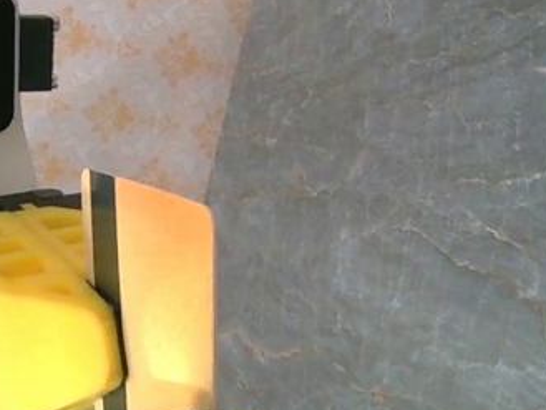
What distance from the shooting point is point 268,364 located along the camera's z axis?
512 millimetres

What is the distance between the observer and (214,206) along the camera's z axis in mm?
641

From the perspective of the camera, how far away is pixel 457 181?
13.89 inches

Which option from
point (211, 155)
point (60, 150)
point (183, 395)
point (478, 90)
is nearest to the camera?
point (183, 395)

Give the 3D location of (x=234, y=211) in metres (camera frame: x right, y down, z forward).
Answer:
(-0.036, 0.006, 0.598)

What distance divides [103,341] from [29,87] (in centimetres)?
9.9

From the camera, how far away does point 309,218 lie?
479 millimetres

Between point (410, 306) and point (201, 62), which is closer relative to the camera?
point (410, 306)

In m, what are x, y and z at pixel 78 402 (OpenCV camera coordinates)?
(-0.036, 0.036, 0.117)

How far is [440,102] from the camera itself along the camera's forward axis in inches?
14.56

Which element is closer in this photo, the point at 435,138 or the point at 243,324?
the point at 435,138

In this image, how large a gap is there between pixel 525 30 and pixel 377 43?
120 millimetres

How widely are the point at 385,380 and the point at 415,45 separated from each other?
7.79 inches

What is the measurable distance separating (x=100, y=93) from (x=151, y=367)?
580 mm

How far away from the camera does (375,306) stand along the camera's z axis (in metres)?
0.40

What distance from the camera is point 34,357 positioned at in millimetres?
117

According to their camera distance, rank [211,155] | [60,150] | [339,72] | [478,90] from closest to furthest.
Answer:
[478,90] < [339,72] < [60,150] < [211,155]

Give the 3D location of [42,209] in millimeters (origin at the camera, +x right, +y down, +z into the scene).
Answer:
(-60, 1, 162)

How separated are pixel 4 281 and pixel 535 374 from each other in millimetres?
249

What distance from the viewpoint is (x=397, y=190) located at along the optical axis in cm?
39.5

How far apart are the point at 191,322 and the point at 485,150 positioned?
10.84 inches

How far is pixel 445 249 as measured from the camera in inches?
13.97

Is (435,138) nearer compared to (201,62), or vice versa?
(435,138)
